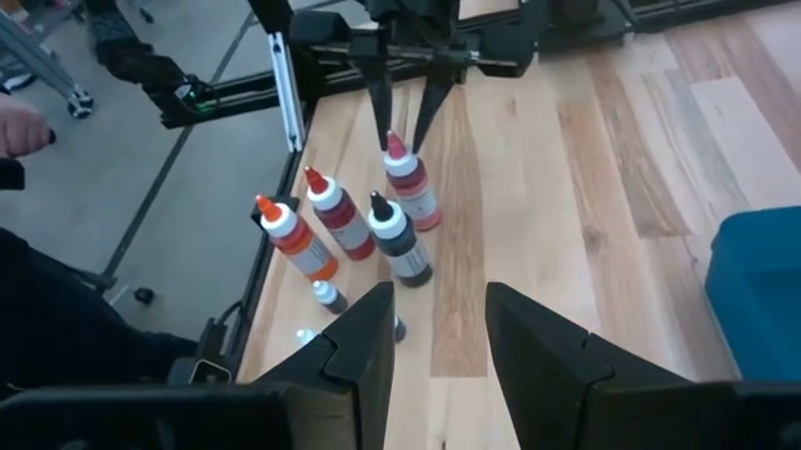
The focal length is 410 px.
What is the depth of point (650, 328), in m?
0.302
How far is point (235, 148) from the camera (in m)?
2.088
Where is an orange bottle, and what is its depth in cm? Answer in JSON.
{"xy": [293, 236], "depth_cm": 35.4}
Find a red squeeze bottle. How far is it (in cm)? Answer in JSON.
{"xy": [338, 214], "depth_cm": 35.8}
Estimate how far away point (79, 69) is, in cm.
335.9
